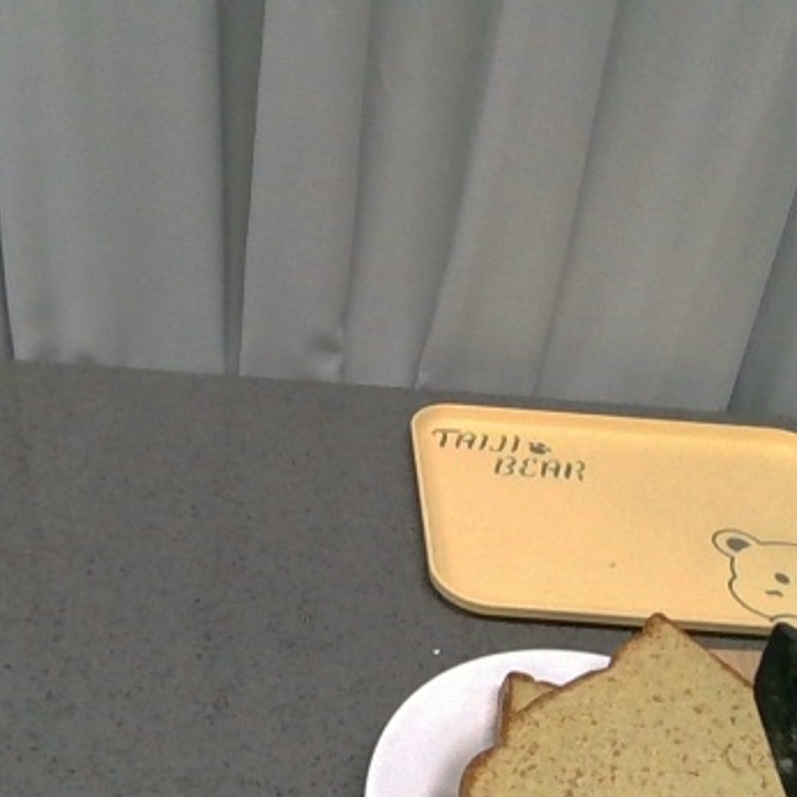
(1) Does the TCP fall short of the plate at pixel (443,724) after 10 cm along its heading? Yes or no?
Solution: Yes.
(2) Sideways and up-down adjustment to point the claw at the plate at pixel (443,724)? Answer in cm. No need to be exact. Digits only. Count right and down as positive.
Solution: [+6, +24]
